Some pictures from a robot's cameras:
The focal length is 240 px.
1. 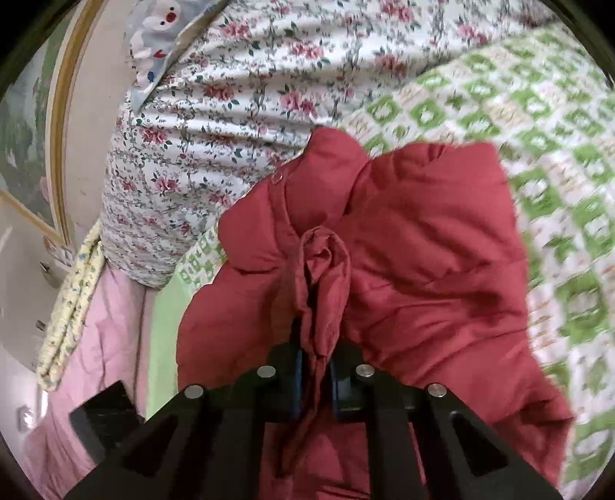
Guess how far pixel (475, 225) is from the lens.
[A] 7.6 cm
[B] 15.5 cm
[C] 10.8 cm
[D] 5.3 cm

[C] 10.8 cm

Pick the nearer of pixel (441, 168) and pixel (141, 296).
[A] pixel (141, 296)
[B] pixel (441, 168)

[B] pixel (441, 168)

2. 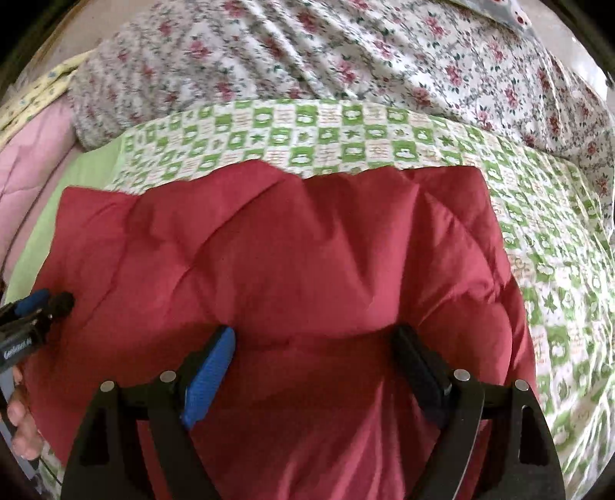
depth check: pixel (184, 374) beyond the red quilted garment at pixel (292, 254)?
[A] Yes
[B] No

[B] No

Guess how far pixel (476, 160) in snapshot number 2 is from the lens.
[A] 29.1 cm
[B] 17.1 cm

[A] 29.1 cm

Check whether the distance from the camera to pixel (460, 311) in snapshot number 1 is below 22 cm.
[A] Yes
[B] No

[A] Yes

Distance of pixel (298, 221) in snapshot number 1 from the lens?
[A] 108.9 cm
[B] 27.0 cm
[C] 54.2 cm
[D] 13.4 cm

[B] 27.0 cm

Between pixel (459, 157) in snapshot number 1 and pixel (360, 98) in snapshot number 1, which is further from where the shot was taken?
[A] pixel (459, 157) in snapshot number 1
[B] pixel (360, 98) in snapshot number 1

[B] pixel (360, 98) in snapshot number 1

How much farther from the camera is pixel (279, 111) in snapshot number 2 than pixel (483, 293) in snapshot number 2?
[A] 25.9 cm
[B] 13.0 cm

[A] 25.9 cm

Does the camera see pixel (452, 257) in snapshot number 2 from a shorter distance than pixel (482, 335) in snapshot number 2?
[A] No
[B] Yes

[A] No

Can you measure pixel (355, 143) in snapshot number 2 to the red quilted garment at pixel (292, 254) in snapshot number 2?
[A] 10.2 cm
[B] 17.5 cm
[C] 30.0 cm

[C] 30.0 cm

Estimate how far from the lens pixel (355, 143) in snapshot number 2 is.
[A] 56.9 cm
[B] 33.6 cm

[B] 33.6 cm

